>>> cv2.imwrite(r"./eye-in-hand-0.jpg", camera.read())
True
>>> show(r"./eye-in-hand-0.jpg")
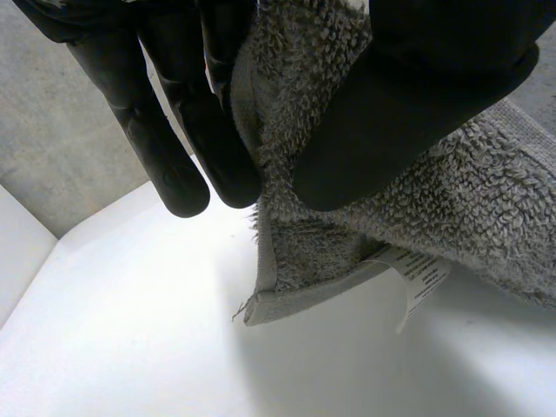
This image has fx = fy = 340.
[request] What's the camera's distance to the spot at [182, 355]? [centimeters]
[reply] 21.7 cm or so.
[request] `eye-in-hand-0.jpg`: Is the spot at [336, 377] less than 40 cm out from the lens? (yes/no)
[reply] Yes
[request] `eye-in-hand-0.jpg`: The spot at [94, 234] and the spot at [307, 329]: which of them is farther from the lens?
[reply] The spot at [94, 234], it's more distant.
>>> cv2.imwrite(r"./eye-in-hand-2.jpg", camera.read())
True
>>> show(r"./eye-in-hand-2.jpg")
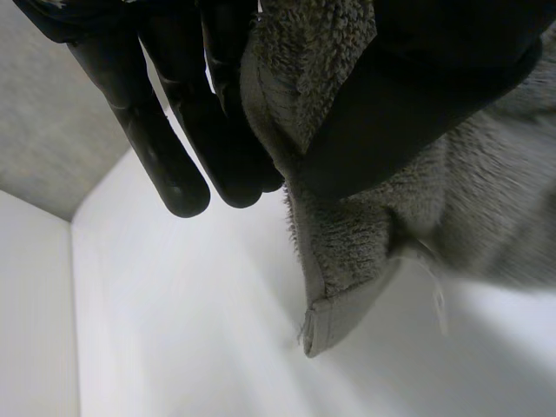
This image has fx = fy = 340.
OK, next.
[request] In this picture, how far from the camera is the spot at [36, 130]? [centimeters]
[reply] About 60.4 cm from the camera.
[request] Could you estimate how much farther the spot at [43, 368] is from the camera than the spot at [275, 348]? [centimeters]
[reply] That's about 12.4 cm.
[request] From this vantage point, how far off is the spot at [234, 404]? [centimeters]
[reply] The camera is 26.5 cm from the spot at [234, 404].
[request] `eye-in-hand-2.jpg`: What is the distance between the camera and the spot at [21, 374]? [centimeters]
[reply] About 37.2 cm from the camera.
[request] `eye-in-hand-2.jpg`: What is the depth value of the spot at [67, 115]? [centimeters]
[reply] Around 61.5 cm.
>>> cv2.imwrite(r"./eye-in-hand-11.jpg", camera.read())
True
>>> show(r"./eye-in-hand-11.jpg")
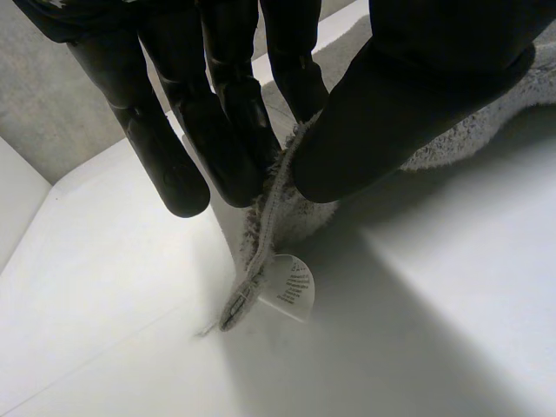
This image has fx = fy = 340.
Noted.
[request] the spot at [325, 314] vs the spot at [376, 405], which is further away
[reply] The spot at [325, 314] is the farther one.
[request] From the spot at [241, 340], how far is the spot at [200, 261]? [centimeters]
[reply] The distance is about 8.1 cm.
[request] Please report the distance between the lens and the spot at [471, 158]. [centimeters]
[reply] Depth: 19.2 cm.
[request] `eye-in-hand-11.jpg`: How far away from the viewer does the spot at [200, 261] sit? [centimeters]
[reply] 23.5 cm.
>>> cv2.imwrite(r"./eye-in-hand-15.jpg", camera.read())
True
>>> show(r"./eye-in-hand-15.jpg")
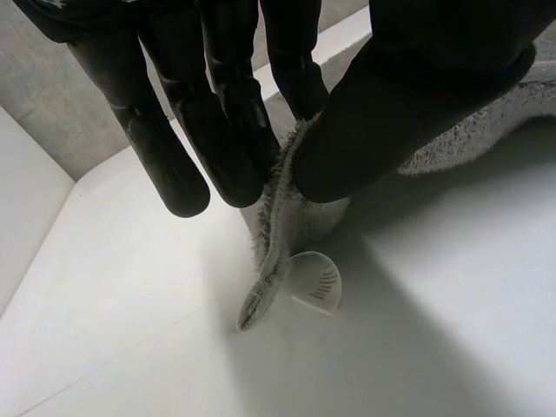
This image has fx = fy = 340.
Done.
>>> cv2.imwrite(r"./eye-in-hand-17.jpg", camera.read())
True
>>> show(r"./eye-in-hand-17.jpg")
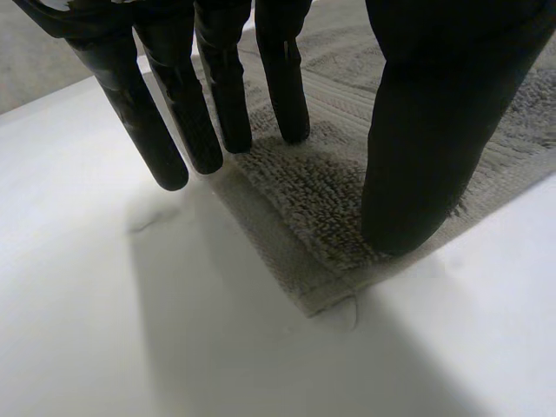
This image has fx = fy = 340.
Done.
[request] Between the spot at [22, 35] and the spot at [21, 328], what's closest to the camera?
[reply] Looks like the spot at [21, 328].
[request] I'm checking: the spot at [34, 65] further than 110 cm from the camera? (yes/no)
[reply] No
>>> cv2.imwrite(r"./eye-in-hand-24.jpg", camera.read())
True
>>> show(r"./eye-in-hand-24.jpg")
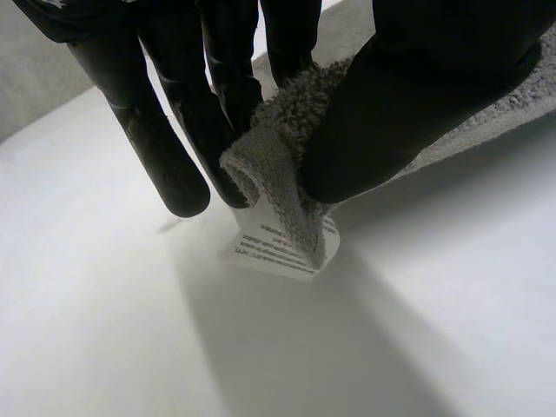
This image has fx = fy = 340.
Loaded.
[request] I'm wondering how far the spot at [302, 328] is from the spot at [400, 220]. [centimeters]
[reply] Best guess: 7.5 cm.
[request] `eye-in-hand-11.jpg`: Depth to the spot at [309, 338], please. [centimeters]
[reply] About 15.4 cm.
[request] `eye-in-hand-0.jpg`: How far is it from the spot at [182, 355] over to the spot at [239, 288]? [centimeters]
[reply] It's about 5.8 cm.
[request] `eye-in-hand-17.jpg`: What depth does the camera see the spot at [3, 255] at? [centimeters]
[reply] About 23.2 cm from the camera.
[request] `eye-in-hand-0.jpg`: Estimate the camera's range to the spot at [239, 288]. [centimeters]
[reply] Close to 24.8 cm.
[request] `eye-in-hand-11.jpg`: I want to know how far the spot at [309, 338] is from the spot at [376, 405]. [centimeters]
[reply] roughly 4.0 cm
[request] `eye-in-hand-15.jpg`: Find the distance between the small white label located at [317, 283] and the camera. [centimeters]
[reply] The small white label located at [317, 283] sits about 18.2 cm away.
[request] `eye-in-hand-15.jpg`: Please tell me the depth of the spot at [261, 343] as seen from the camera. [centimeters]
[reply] That's 17.4 cm.
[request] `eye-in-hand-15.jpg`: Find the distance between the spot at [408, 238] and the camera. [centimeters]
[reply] About 18.1 cm from the camera.
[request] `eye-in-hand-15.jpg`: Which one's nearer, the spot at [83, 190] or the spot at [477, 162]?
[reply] Should be the spot at [477, 162].
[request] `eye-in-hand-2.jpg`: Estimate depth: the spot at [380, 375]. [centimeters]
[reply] About 21.7 cm.
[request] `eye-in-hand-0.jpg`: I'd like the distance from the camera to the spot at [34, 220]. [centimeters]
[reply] It's roughly 60.4 cm from the lens.
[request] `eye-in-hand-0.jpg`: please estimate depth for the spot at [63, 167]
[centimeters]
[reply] About 60.5 cm from the camera.
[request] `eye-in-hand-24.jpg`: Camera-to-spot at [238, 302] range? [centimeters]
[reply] The camera is 18.1 cm from the spot at [238, 302].
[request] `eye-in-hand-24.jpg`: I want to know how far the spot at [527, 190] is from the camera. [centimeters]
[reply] 16.3 cm.
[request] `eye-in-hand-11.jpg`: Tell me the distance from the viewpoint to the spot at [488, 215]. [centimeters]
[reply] 16.0 cm or so.
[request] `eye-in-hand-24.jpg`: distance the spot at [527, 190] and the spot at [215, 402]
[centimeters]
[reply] Looks like 17.7 cm.
